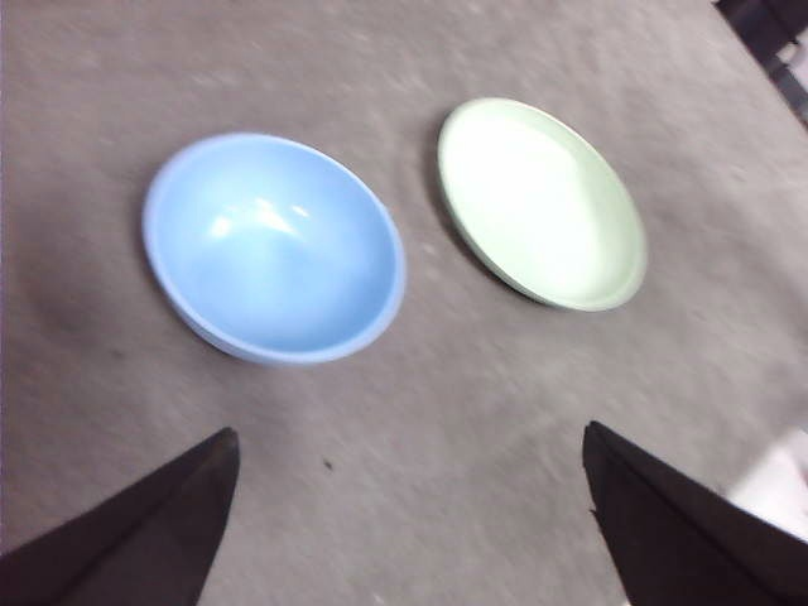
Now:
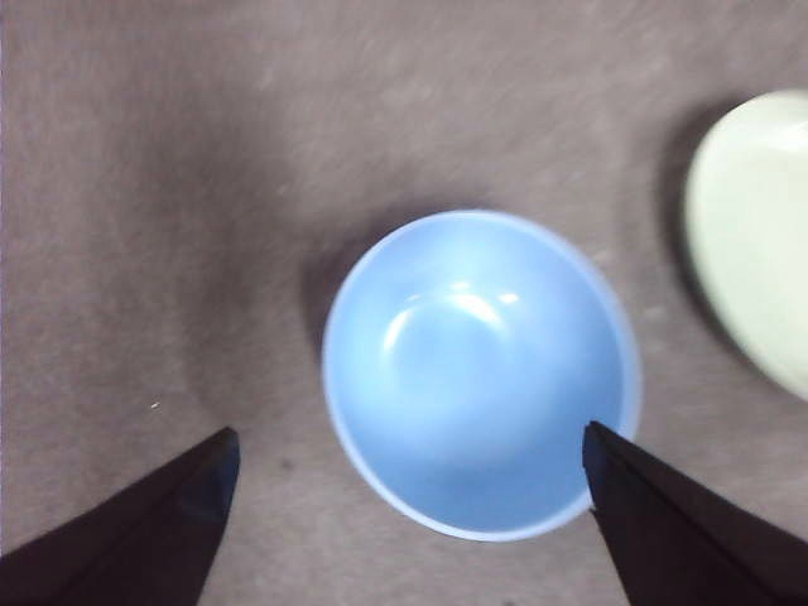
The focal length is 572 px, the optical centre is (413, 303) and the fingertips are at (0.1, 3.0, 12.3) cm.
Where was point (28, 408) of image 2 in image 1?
out of view
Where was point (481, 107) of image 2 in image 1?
[278, 97]
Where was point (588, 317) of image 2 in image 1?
[367, 223]
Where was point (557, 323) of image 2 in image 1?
[344, 232]
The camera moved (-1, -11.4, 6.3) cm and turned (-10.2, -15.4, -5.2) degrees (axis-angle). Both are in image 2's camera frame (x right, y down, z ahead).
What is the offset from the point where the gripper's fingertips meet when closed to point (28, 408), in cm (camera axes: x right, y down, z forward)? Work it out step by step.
In image 1: out of view, so can't triangulate
Depth ≈ 24.5 cm
Right of the camera = (x - centre x) * depth / focal length = (28 - 413) * 24.5 / 572 = -16.5 cm
Down from the camera = (y - centre y) * depth / focal length = (408 - 303) * 24.5 / 572 = 4.5 cm
Offset = (right, down, depth) - fingertips = (-16.5, 4.5, 24.5) - (0.1, 3.0, 12.3) = (-16.6, 1.5, 12.2) cm
Between the fingers? no
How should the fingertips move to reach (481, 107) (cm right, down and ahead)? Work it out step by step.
In image 1: (278, 97)
Lens distortion: small
Without the rotation = (278, 97) rotated by (10.2, 15.4, 5.2) degrees = (455, -26)
Parallax in y = -26 - 107 = -133 px
Pixels from centre = -26 - 303 = -329 px
Depth = (focal length * move down - pixels from centre * move ahead) / parallax = (572 * (-11.4) - (-329) * 6.3) / (-133) = (-6520.8 - (-2072.7)) / (-133) = -4448.1 / (-133) = 33.4 cm
Right of the camera = (x - centre x) * depth / focal length = (481 - 413) * 33.4 / 572 = 4.0 cm
Down from the camera = (y - centre y) * depth / focal length = (107 - 303) * 33.4 / 572 = -11.4 cm
Offset = (right, down, depth) - fingertips = (4.0, -11.4, 33.4) - (0.1, 3.0, 12.3) = (3.9, -14.4, 21.1) cm
Between the fingers? no
